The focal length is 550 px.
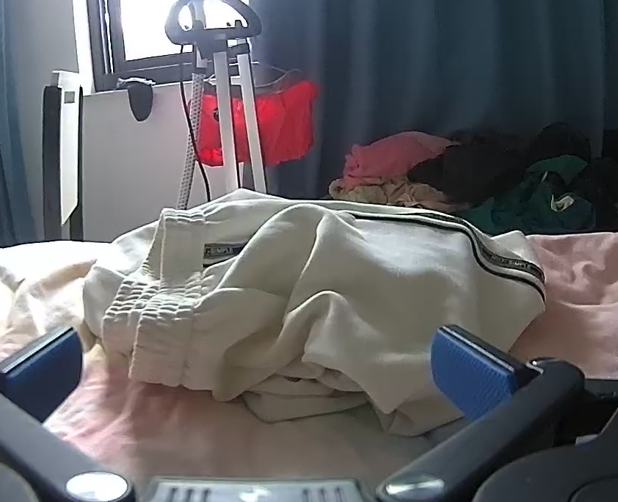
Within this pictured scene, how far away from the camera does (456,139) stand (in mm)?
1510

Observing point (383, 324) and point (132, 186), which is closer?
point (383, 324)

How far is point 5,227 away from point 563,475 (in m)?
2.052

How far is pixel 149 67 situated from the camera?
1775mm

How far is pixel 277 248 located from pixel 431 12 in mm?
1308

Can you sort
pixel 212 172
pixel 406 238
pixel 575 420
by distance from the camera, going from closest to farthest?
pixel 575 420 → pixel 406 238 → pixel 212 172

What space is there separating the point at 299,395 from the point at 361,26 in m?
1.360

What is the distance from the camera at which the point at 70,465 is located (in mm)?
61

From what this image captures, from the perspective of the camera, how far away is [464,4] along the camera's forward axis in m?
1.486

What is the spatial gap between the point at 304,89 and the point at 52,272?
2.736 feet

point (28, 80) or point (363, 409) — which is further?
point (28, 80)

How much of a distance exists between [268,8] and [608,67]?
110.0cm

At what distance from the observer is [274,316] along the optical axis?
0.443m

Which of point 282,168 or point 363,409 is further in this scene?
point 282,168

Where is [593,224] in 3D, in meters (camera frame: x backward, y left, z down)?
(-1.103, -0.637, -0.046)

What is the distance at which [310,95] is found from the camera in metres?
1.286

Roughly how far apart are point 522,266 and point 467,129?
3.883 ft

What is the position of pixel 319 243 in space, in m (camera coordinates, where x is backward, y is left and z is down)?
(-0.451, -0.009, -0.006)

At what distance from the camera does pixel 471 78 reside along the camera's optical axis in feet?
5.101

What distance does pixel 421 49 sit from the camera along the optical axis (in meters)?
1.539

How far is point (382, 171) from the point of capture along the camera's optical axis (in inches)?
57.12

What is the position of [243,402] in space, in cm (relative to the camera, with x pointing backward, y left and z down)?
(-43.5, 5.2, 12.5)

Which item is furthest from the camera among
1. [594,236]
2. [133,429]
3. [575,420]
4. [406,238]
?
[594,236]
